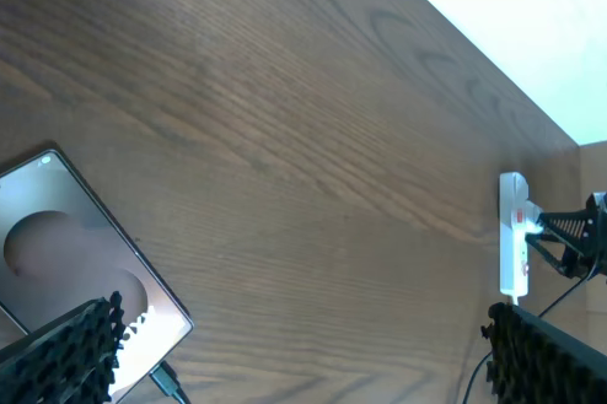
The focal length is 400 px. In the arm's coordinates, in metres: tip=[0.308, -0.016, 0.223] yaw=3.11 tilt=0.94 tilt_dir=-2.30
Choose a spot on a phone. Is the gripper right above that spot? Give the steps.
Phone: at (28, 232)
Going straight down, the gripper lands at: (85, 286)
Gap right in the picture ≈ -0.036 m
Gap up in the picture ≈ 0.033 m
Picture right, in the arm's axes = (cos(yaw), sin(yaw)) = (cos(3.11), sin(3.11)) = (-1.000, 0.032)
Picture up, in the arm's axes = (-sin(yaw), cos(yaw)) = (-0.032, -1.000)
Move = gap right · picture right + gap up · picture up = -0.036 · (-1.000, 0.032) + 0.033 · (-0.032, -1.000) = (0.035, -0.034) m
Target = tip + move = (0.308, -0.016) + (0.035, -0.034) = (0.343, -0.050) m
Distance to move = √(0.035² + (-0.034)²) = 0.049 m
Lined up (within 0.02 m)? 0.049 ≥ 0.02, so no
